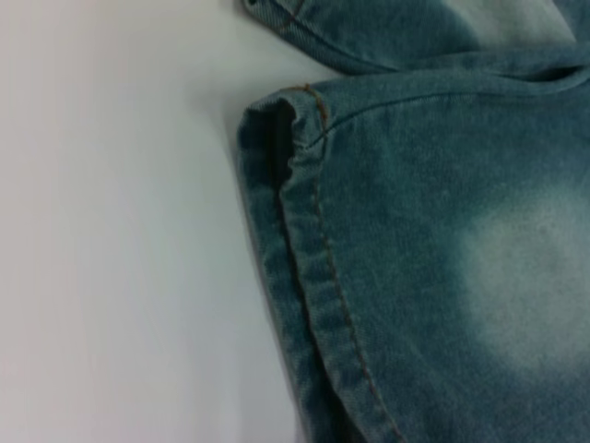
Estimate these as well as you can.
Question: Which is further off, pixel (146, 353) or pixel (340, 264)? Use a full sentence.
Answer: In this photo, of pixel (146, 353) and pixel (340, 264), the more distant one is pixel (340, 264).

Question: Is the camera more than 46 cm away from the hem seen at (304, 278)? Yes or no?
Answer: no

Question: Estimate the distance between the camera and pixel (530, 270). Use a full sentence.
Answer: Seen from the camera, pixel (530, 270) lies at a depth of 27.9 cm.

Question: Camera distance of pixel (458, 268)? Use a full sentence.
Answer: Pixel (458, 268) sits 24.8 cm from the camera.

Question: Give the depth of pixel (433, 198) relative to the camera. Use a full sentence.
Answer: From the look of it, pixel (433, 198) is 24.5 cm from the camera.

Question: Estimate the distance between the camera and pixel (105, 180). Use a full sentence.
Answer: The camera sees pixel (105, 180) at a depth of 17.0 cm.

